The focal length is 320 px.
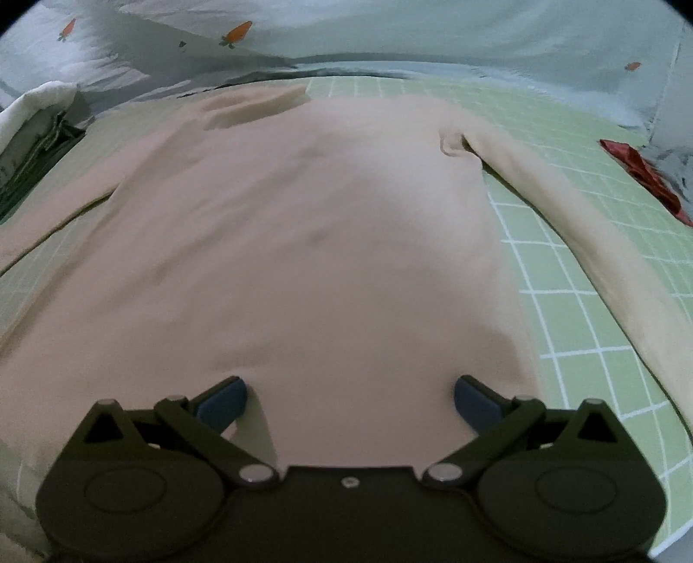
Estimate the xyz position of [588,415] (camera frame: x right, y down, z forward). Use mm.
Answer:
(63, 32, 65)

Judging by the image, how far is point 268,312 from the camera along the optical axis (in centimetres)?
16.4

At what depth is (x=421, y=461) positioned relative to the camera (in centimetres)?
11.9

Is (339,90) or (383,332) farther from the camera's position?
(339,90)

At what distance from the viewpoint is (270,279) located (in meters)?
0.177

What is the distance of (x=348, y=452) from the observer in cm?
12.0

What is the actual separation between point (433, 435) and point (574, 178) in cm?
32.0

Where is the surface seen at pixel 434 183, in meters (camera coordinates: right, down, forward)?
(0.064, -0.090, 0.242)

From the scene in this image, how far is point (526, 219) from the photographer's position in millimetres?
224

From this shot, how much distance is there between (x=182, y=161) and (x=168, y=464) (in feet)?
1.025

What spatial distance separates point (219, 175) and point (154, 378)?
186mm

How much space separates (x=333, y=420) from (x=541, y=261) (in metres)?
0.173

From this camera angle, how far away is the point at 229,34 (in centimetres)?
38.1

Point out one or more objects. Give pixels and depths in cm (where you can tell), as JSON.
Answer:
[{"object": "crumpled dark red cloth", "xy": [646, 173]}, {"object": "white grid", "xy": [576, 277], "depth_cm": 18.8}]

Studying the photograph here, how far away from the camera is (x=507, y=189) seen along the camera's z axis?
0.817 feet

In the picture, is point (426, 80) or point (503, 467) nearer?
point (503, 467)

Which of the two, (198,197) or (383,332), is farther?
(198,197)

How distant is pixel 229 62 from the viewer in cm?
43.3
